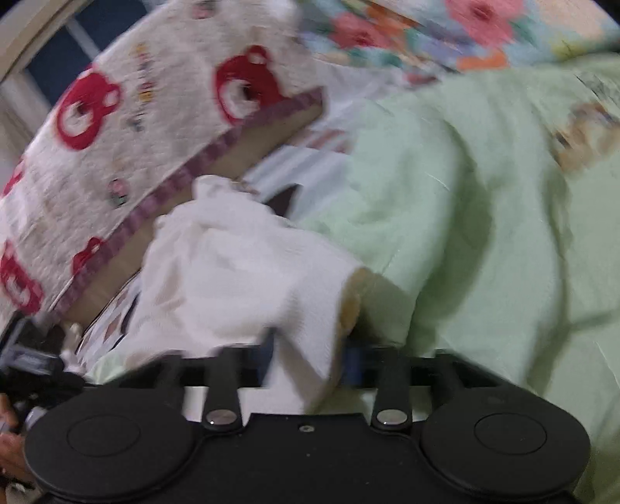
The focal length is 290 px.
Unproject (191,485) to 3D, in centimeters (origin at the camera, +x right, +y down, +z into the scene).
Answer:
(-1.9, 3.7, 3.6)

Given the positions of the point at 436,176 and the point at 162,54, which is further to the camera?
the point at 162,54

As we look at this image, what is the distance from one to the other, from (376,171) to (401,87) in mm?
476

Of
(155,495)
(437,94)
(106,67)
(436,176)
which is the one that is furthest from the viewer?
(106,67)

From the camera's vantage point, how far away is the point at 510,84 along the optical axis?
22.0 cm

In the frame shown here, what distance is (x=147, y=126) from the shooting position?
23.04 inches

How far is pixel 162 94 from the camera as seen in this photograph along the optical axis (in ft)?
1.843

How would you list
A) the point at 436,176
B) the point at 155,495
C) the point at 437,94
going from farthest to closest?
the point at 437,94 > the point at 436,176 > the point at 155,495

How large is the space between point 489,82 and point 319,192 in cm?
26.5

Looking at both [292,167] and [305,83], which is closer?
[292,167]

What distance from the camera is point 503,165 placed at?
172 millimetres

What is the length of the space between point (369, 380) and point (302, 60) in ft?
2.597

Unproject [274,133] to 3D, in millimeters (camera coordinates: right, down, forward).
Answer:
(-79, -355, 703)

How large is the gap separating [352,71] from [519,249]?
65.1 cm

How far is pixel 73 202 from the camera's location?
58.7 centimetres

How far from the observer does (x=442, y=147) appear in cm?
17.0

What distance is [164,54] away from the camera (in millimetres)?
517

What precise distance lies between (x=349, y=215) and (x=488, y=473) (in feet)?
0.652

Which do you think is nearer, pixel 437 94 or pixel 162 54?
pixel 437 94

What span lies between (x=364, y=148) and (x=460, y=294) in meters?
0.148

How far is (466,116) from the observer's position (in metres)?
0.219

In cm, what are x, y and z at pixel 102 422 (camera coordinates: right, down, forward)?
(-4.4, 3.3, 4.5)

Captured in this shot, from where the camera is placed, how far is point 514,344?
4.04 inches
